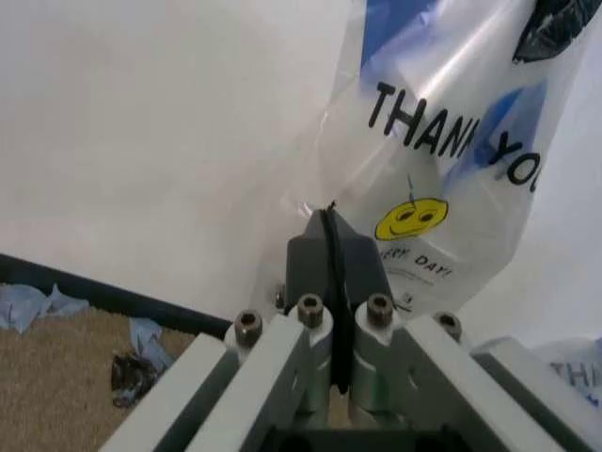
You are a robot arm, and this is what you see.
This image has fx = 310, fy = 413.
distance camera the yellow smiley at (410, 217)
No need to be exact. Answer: 13 inches
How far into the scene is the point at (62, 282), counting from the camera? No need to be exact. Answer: 17 inches
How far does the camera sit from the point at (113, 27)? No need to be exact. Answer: 9 inches
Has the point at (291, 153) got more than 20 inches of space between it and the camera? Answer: no
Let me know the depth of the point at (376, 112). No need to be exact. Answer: 10 inches
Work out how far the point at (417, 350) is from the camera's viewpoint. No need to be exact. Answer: 3 inches
